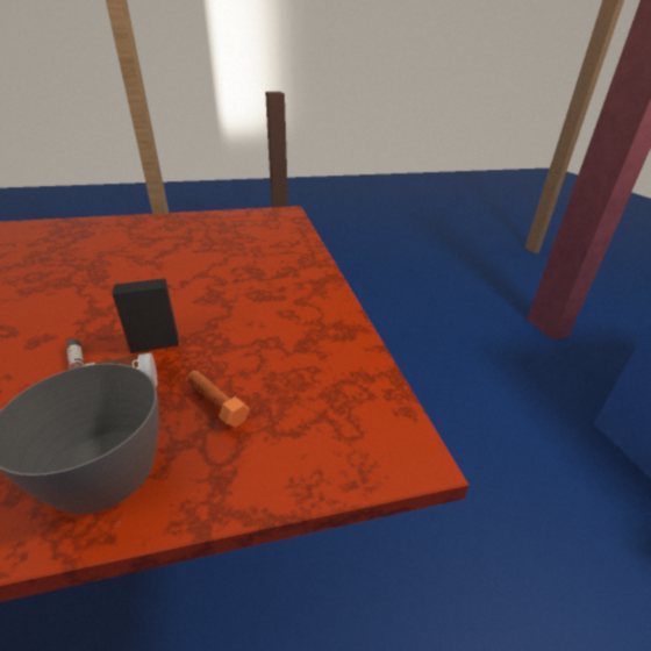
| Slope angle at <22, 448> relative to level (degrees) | 77 |
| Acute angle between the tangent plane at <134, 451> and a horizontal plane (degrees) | 81 |
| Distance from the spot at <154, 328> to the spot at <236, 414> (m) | 0.222 |
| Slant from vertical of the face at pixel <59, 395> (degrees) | 10 |
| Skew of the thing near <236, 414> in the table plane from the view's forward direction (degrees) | 47 |
